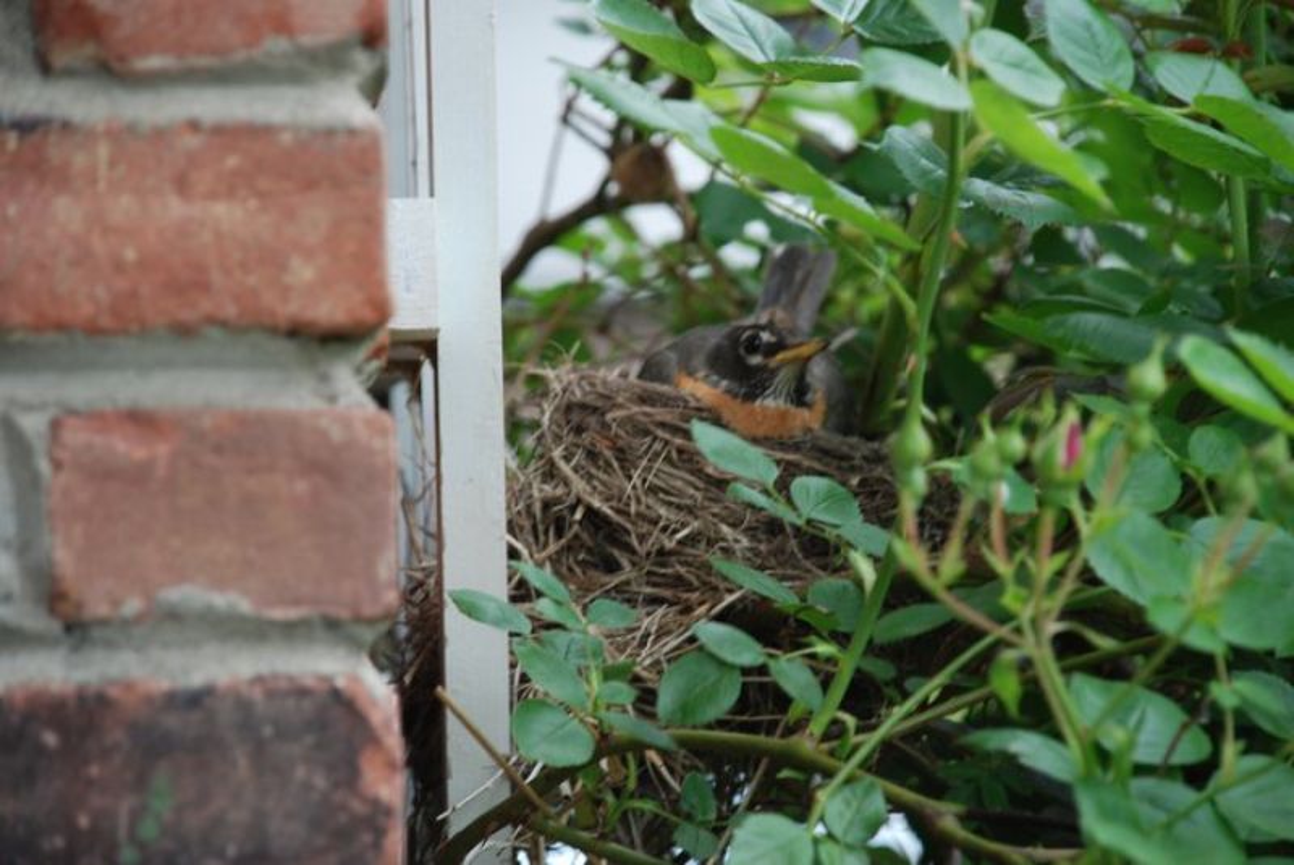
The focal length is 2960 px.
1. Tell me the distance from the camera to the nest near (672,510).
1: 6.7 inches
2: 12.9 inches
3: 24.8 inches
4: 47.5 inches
4: 47.5 inches
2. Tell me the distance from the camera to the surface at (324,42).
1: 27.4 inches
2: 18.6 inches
1: 27.4 inches
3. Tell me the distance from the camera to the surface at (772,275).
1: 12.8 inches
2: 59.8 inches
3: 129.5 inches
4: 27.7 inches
2: 59.8 inches
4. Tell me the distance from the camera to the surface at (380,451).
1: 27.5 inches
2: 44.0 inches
1: 27.5 inches
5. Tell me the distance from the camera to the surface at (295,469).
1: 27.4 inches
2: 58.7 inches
1: 27.4 inches
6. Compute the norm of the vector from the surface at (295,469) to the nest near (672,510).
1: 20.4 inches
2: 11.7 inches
1: 20.4 inches
